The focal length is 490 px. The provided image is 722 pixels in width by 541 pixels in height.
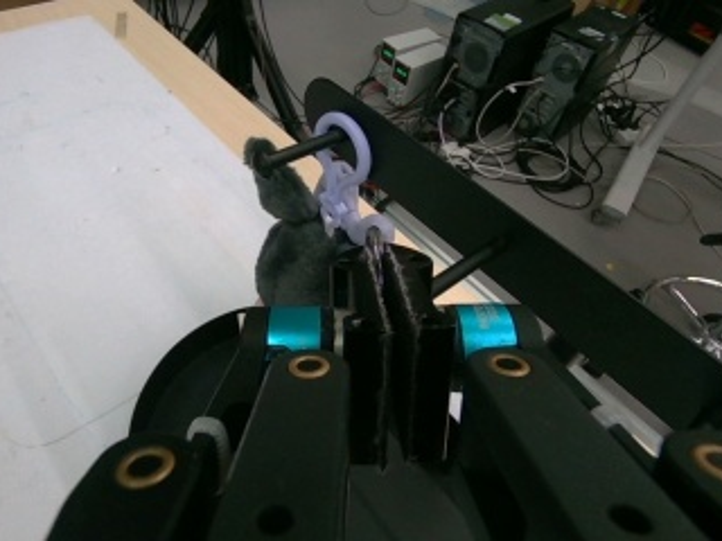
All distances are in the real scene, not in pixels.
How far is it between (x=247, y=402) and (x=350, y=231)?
0.14 m

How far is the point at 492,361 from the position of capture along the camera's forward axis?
0.235ft

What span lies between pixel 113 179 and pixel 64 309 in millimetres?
130

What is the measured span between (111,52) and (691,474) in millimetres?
600

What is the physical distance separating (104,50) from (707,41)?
2607mm

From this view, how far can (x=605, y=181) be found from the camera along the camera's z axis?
157.5cm

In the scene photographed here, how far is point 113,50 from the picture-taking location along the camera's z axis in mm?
509

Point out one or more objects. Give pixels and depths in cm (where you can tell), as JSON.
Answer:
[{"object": "plush keychain", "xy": [285, 255], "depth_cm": 21.4}, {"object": "black peg", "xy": [294, 154]}, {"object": "black bar", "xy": [526, 264], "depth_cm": 14.4}]

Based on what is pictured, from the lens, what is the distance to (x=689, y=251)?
143.3 centimetres

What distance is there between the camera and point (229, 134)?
18.69 inches

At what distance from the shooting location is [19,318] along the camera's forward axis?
0.991 feet

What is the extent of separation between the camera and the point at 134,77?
48.4 cm

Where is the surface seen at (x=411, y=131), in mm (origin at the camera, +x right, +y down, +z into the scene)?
(156, -437, 1557)

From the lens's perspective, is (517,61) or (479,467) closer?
(479,467)

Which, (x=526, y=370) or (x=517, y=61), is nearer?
(x=526, y=370)

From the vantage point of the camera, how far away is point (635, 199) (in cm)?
154.3

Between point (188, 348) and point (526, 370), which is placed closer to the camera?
point (526, 370)

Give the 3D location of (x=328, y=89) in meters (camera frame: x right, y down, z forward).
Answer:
(-0.012, -0.064, 0.172)
